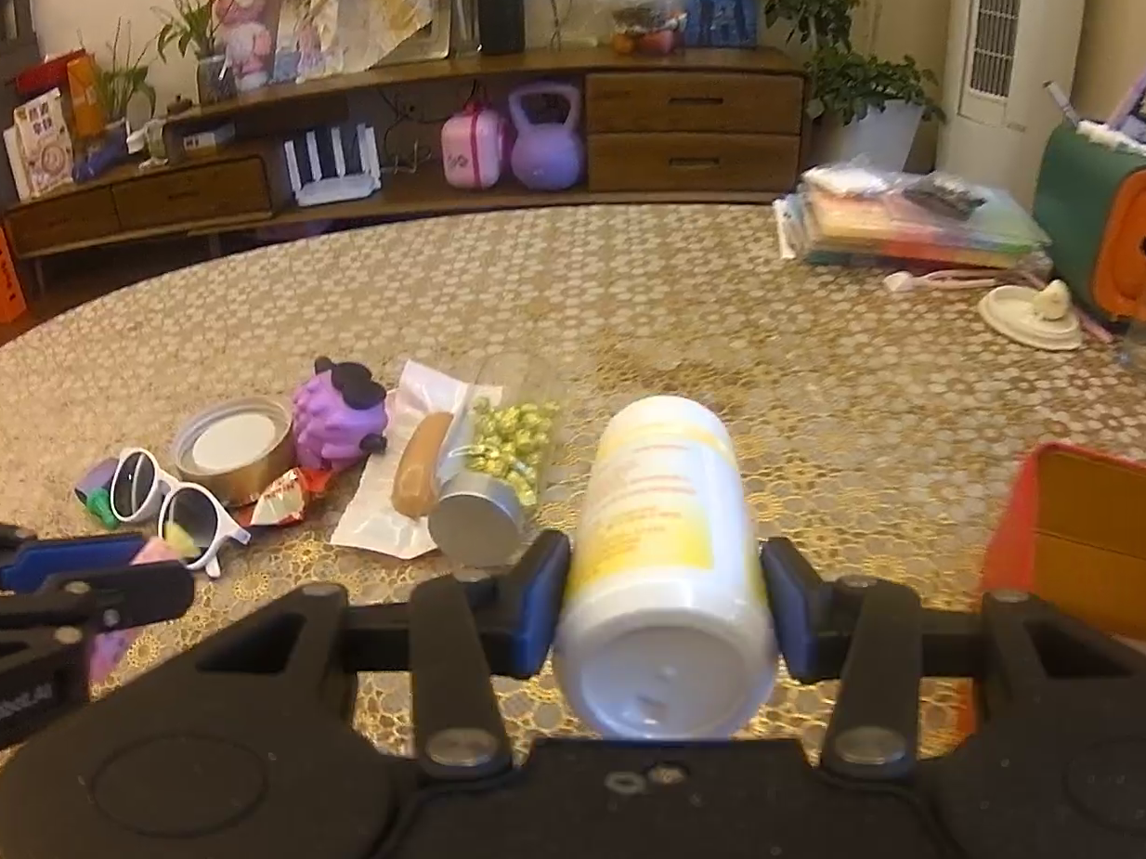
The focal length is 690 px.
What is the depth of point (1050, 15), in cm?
131.1
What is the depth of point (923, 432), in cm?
37.7
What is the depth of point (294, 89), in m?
1.479
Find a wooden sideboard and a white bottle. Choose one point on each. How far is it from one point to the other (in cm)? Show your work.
Wooden sideboard: pixel (692, 123), depth ≈ 152.4 cm
White bottle: pixel (666, 646), depth ≈ 10.4 cm
Offset across the image ≈ 65.2 cm
Depth offset = 152.4 − 10.4 = 142.0 cm
Straight-line distance = √(offset across the image² + depth offset²) = √(65.2² + 142.0²) = 156.3 cm
